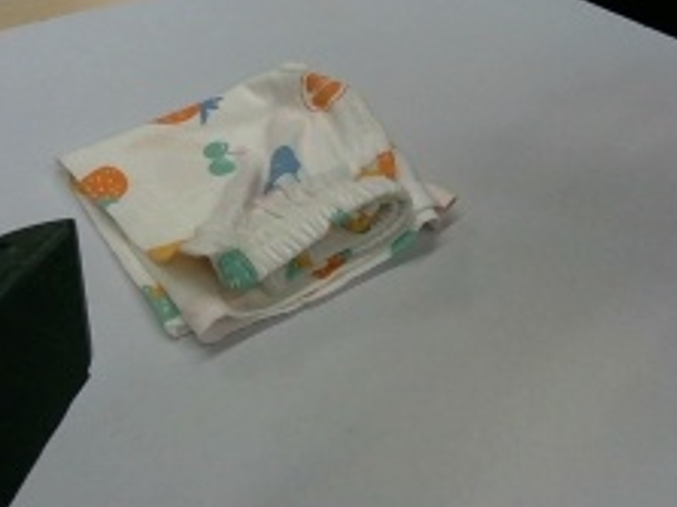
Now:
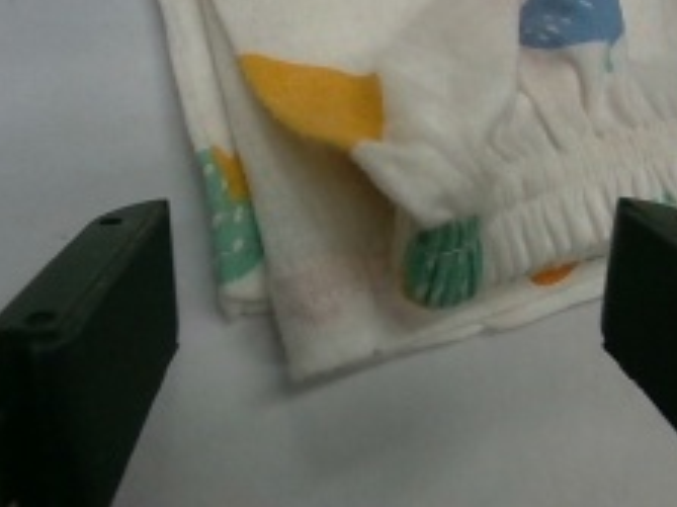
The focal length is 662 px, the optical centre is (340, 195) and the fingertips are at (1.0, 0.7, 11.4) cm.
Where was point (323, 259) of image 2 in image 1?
[197, 296]
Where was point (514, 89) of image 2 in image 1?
[246, 206]
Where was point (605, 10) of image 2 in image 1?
[288, 163]
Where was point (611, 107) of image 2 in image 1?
[305, 193]
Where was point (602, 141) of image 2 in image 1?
[301, 206]
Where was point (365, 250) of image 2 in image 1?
[212, 286]
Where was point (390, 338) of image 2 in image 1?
[236, 312]
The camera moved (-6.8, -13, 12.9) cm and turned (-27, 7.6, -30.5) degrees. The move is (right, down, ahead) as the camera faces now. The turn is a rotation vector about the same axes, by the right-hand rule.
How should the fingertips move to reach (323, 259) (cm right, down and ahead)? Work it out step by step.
Same point in image 1: (197, 296)
Lens distortion: small
Corrected for the turn = (197, 296) rotated by (27, -7.6, 30.5) degrees = (144, -137)
Parallax in y = -137 − 259 = -396 px
Pixels from centre = -137 − 195 = -332 px
Depth = (focal length × move down − pixels from centre × move ahead) / parallax = (662 × (-13) − (-332) × 12.9) / (-396) = (-8606 − (-4282.8)) / (-396) = -4323.2 / (-396) = 10.9 cm
Right of the camera = (x − centre x) × depth / focal length = (323 − 340) × 10.9 / 662 = -0.3 cm
Down from the camera = (y − centre y) × depth / focal length = (259 − 195) × 10.9 / 662 = 1.1 cm
Offset = (right, down, depth) − fingertips = (-0.3, 1.1, 10.9) − (1.0, 0.7, 11.4) = (-1.3, 0.4, -0.5) cm
If I closed now, would that point be between the fingertips? yes
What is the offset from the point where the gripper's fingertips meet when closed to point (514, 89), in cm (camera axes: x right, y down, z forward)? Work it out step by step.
Same point in image 1: (246, 206)
Lens distortion: small
Corrected for the turn = (246, 206) rotated by (27, -7.6, 30.5) degrees = (239, -204)
Parallax in y = -204 − 89 = -293 px
Pixels from centre = -204 − 195 = -399 px
Depth = (focal length × move down − pixels from centre × move ahead) / parallax = (662 × (-13) − (-399) × 12.9) / (-293) = (-8606 − (-5147.1)) / (-293) = -3458.9 / (-293) = 11.8 cm
Right of the camera = (x − centre x) × depth / focal length = (514 − 340) × 11.8 / 662 = 3.1 cm
Down from the camera = (y − centre y) × depth / focal length = (89 − 195) × 11.8 / 662 = -1.9 cm
Offset = (right, down, depth) − fingertips = (3.1, -1.9, 11.8) − (1.0, 0.7, 11.4) = (2.1, -2.6, 0.4) cm
If I closed now, would that point be between the fingertips? no
